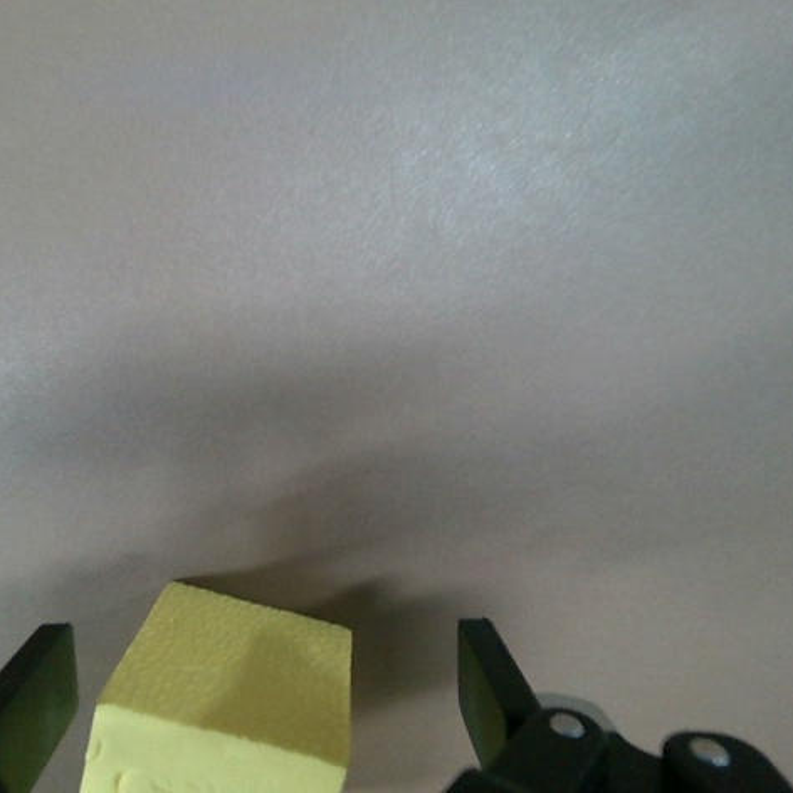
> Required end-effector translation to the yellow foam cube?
Approximately 0.4 inches left, 0.7 inches down and 0.0 inches forward.
